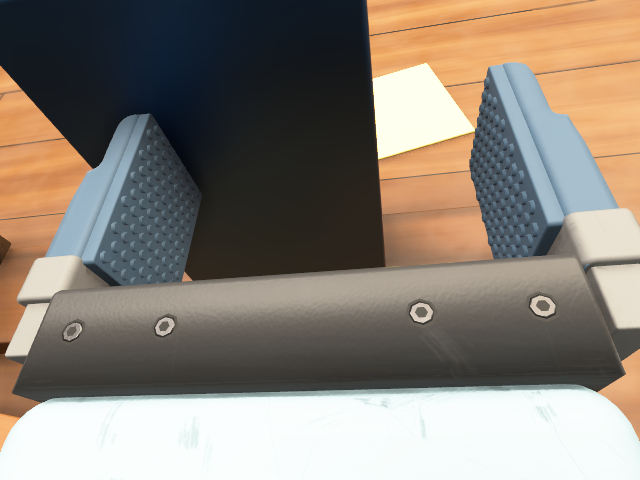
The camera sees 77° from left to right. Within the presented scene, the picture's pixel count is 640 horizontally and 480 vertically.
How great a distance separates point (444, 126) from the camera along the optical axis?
380 mm

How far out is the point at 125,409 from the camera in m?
0.06

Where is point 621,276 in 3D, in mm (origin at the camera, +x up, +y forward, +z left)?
(-6, 68, -51)

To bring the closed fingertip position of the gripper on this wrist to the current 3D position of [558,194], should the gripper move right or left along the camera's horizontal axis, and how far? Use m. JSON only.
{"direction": "right", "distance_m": 0.046}

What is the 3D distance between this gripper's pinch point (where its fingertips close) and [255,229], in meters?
0.06

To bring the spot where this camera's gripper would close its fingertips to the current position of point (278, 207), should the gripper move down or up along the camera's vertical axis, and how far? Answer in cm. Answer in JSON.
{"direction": "down", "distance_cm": 1.9}

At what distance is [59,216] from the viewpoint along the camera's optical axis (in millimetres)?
406

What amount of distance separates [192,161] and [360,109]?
0.195 ft

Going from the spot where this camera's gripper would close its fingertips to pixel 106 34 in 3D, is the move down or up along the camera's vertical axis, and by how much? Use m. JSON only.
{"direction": "up", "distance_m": 0.020}

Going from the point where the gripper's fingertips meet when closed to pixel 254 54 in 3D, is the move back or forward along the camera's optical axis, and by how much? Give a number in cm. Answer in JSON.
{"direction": "back", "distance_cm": 2.3}

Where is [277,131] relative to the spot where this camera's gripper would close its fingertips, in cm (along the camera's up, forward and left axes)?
(0.2, -0.2, 1.3)

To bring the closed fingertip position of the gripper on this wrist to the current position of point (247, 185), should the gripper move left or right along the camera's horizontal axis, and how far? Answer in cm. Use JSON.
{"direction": "left", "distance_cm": 2.7}

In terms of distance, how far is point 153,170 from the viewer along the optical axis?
118 millimetres

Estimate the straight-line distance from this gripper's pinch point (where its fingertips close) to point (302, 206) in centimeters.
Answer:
3.5

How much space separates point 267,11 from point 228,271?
0.422 ft

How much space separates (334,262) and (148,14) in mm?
124

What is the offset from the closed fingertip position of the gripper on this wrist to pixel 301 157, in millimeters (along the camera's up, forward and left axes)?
(-4, 7, 6)

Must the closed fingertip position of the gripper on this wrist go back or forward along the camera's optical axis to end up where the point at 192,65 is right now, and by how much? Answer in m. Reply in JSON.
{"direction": "back", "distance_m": 0.020}

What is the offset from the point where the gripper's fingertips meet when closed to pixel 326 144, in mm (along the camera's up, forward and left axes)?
(-1, 2, -2)

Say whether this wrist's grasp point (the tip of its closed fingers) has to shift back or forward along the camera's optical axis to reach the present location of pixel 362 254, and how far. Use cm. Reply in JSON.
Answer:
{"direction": "forward", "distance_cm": 5.6}
